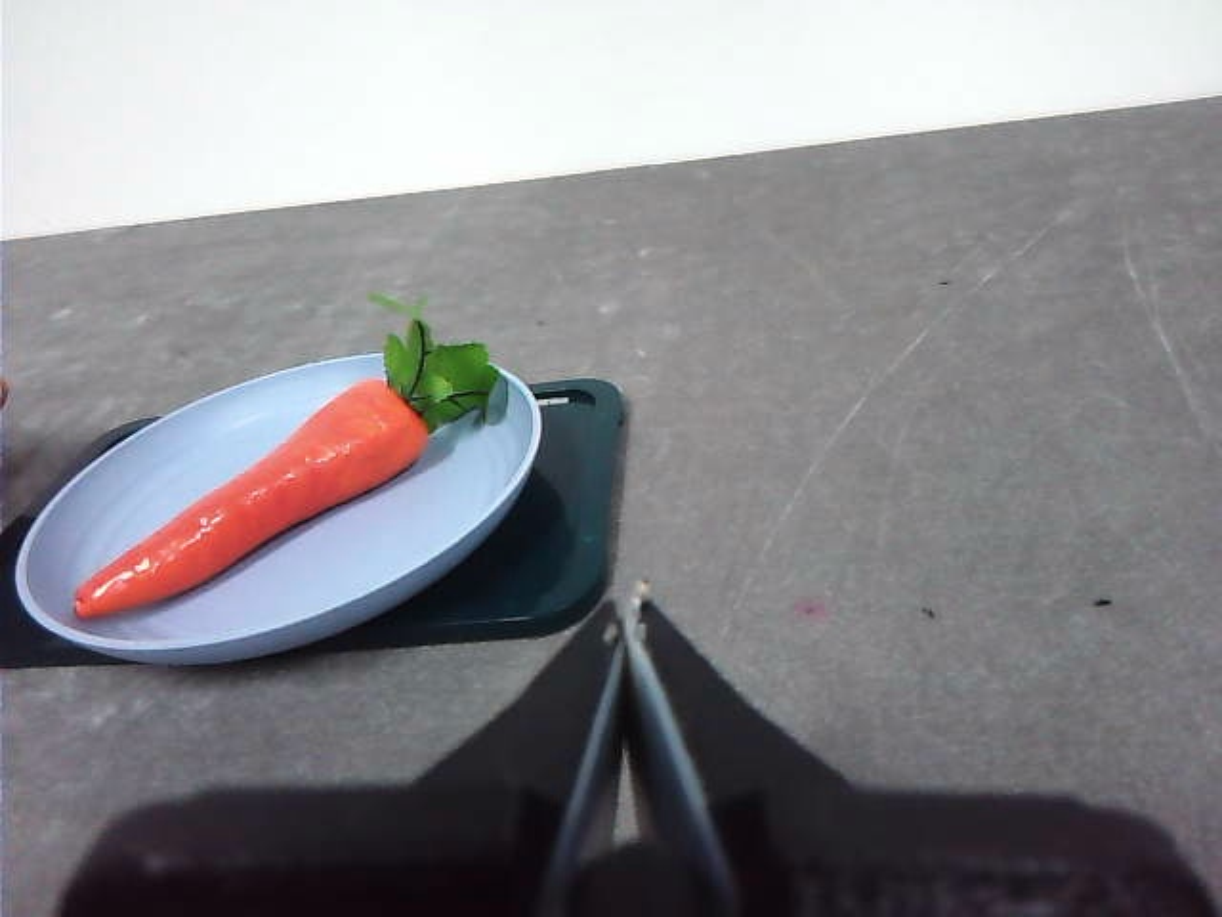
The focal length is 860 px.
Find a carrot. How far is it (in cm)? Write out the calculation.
Position in the image: (371, 430)
Endpoints: (137, 607), (479, 344)
Apparent span = √((479 - 137)² + (607 - 344)²) = 431 px
Actual span ≈ 16.4 cm
Distance from the camera = focal length · actual span / apparent span = 860 · 16.4 / 431 = 32.7 cm
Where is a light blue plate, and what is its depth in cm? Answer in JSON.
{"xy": [354, 562], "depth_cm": 32.4}
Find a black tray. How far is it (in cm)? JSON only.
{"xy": [531, 581], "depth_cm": 30.5}
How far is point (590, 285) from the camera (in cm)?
53.1
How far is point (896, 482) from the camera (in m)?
0.332
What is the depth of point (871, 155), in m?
0.663
